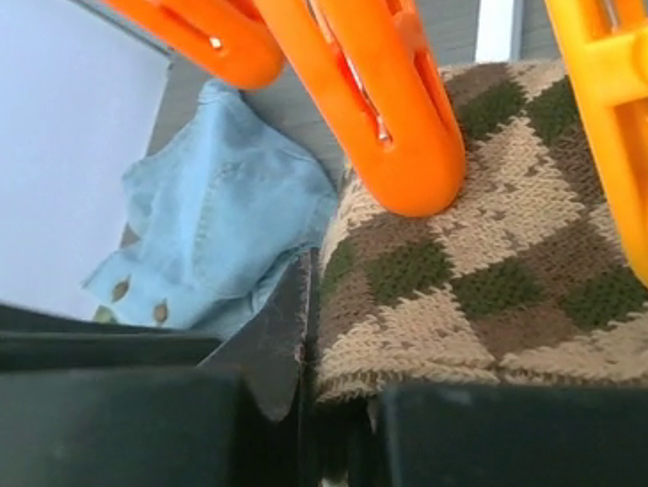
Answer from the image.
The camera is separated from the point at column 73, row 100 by 86.7 centimeters.
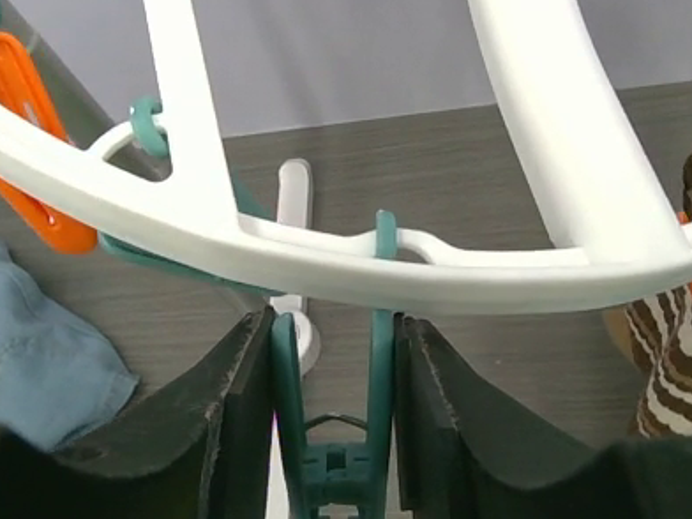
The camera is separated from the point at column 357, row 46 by 62.8 centimeters.
